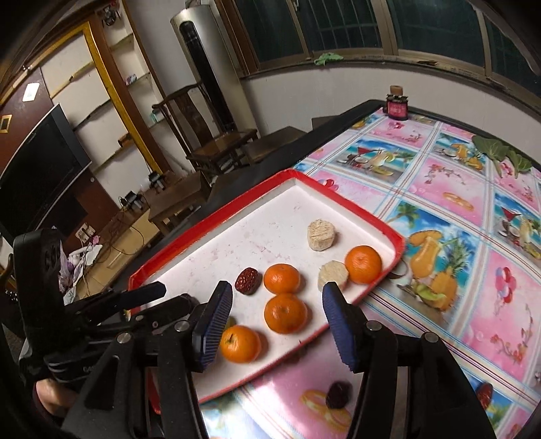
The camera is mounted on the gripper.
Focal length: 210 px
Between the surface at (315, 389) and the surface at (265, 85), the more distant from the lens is the surface at (265, 85).
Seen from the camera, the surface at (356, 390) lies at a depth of 12.6 cm.
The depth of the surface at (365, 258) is 17.2 cm.
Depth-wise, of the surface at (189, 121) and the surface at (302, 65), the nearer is the surface at (302, 65).
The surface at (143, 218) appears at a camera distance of 138.8 cm.
